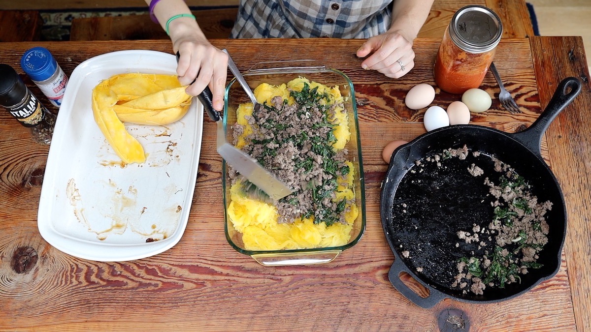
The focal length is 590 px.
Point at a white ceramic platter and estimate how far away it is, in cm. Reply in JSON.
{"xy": [110, 187], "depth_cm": 102.3}
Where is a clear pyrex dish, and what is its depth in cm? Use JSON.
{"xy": [352, 147], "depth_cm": 99.6}
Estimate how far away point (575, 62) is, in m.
1.094
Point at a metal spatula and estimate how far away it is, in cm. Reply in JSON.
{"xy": [242, 157], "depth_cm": 92.4}
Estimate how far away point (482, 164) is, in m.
1.018
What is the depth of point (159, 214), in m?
1.003
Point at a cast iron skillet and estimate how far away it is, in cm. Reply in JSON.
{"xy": [463, 205], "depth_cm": 100.0}
